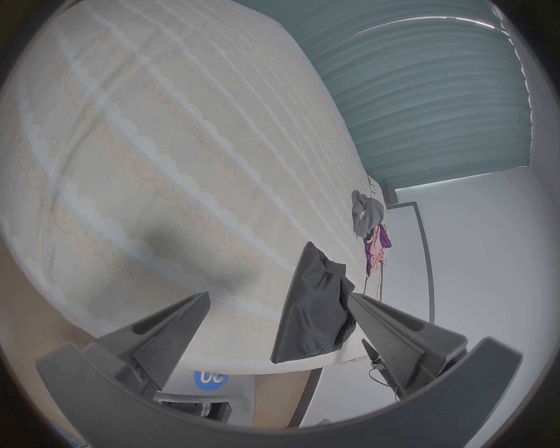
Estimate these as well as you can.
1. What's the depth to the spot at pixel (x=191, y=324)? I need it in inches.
The camera is 2.8 in from the spot at pixel (x=191, y=324).
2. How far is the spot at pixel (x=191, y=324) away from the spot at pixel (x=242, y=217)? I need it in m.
That's roughly 0.131 m.
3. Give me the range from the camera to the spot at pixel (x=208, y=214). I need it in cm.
15.0 cm, roughly.
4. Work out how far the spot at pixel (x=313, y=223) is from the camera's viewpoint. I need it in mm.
Close to 316 mm.
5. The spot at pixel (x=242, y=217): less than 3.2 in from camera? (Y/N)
N.
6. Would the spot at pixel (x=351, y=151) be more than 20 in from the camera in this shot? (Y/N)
Y.
